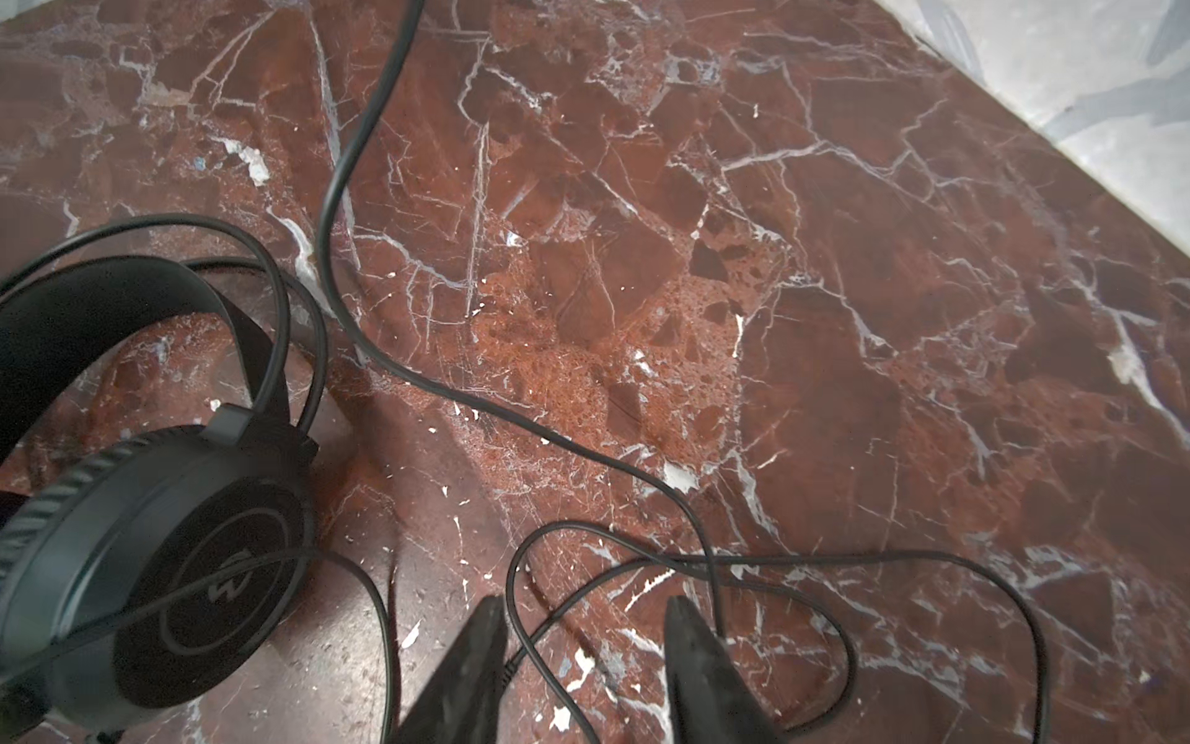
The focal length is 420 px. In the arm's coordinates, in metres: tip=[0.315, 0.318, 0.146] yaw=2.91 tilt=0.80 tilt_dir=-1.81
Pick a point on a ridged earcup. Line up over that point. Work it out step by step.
Ridged earcup: pixel (88, 471)
Where the gripper would land: (572, 565)
Error right in the image ≈ -0.167 m
Error up in the image ≈ 0.035 m
Image right, in the arm's axes = (cos(yaw), sin(yaw)) = (cos(2.91), sin(2.91)) = (-0.973, 0.230)
Image up, in the arm's axes = (-sin(yaw), cos(yaw)) = (-0.230, -0.973)
Move = error right × image right + error up × image up = -0.167 × (-0.973, 0.230) + 0.035 × (-0.230, -0.973) = (0.154, -0.072) m
Target = tip + move = (0.315, 0.318) + (0.154, -0.072) = (0.469, 0.246) m
Length of the move = √(0.154² + (-0.072)²) = 0.170 m
Lined up before the move (within 0.02 m)? 0.170 ≥ 0.02, so no
